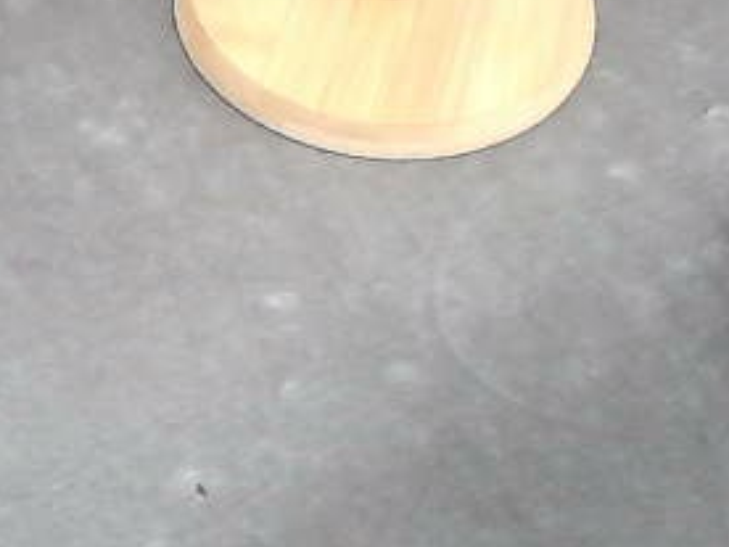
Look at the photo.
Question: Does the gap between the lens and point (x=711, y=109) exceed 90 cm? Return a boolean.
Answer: False

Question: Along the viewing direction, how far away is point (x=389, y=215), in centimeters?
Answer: 39.7 cm.

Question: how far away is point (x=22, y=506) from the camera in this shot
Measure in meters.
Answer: 0.319 m.

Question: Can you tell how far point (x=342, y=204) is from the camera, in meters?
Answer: 0.398 m.

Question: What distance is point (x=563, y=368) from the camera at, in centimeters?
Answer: 36.7 cm.

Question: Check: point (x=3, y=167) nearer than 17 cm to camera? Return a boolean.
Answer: False

